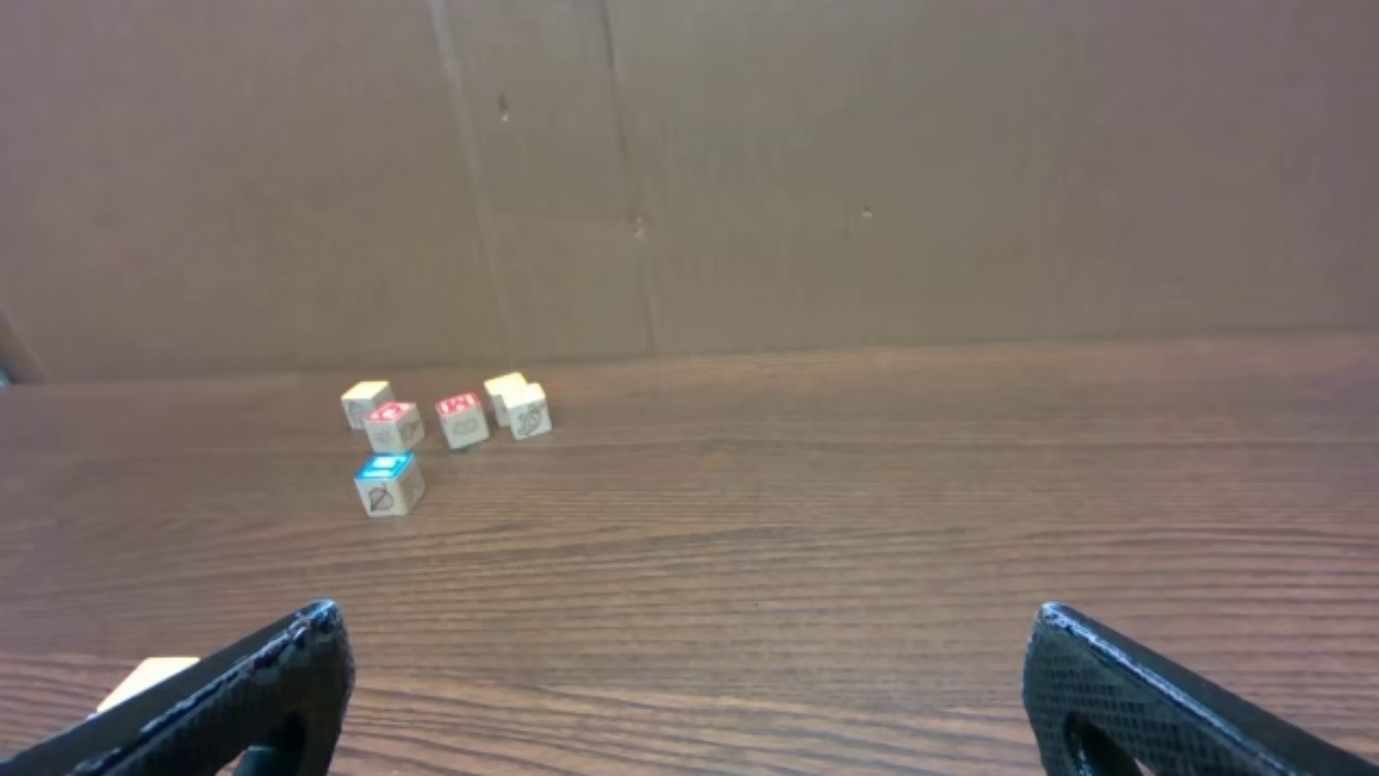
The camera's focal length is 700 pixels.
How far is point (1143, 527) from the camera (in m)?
0.368
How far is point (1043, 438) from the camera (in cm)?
45.5
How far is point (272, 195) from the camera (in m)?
0.659
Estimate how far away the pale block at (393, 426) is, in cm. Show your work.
Physical size ≈ 4.2 cm
Endpoints: (365, 426), (423, 426)
Size in pixels = 423 − 365 = 58 px
Distance = focal length × physical size ÷ size in pixels = 700 × 4.2 ÷ 58 = 50.7 cm
